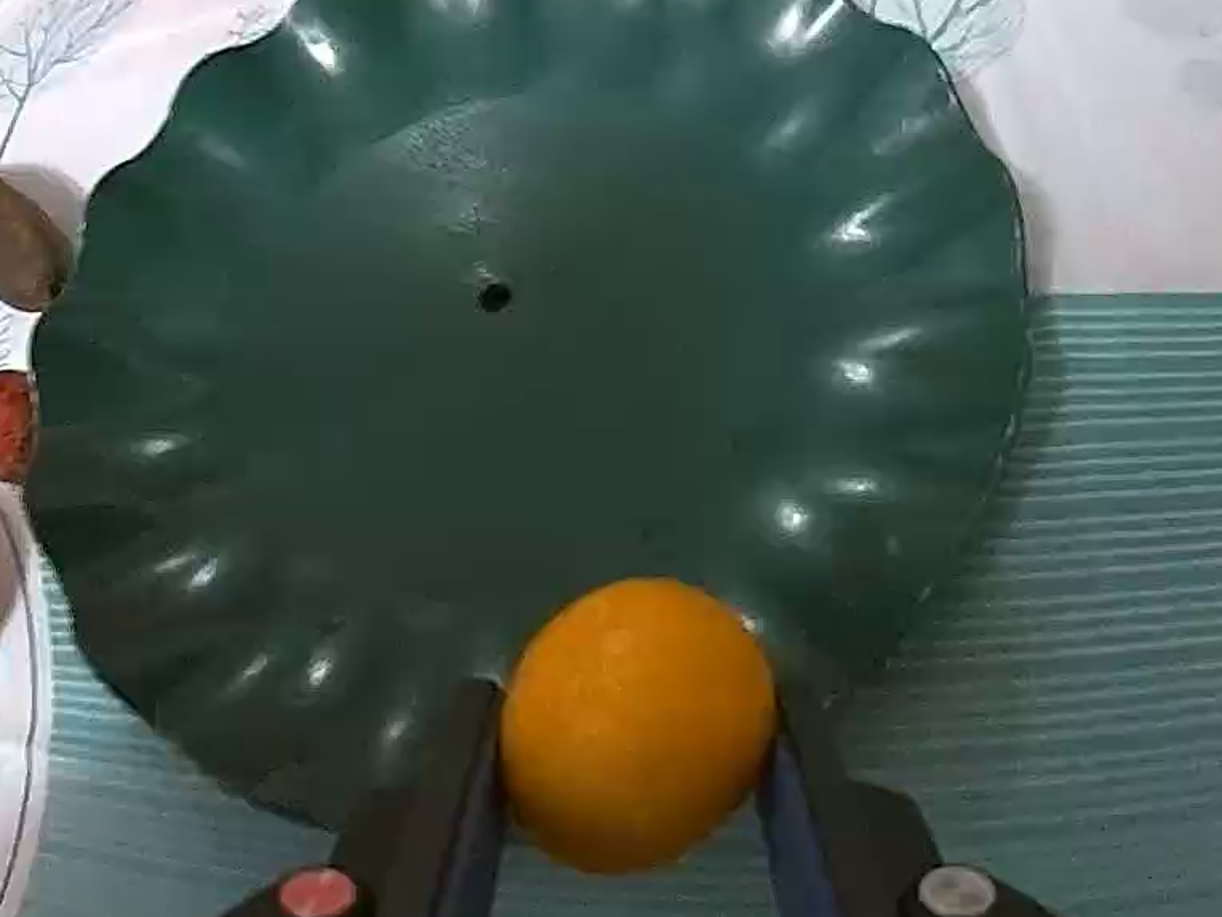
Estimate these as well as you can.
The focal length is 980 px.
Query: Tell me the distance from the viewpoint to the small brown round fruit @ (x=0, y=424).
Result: 22.4 centimeters
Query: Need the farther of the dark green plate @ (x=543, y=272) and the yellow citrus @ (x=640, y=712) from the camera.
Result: The dark green plate
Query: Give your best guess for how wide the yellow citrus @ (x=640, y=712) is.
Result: 3.4 centimeters
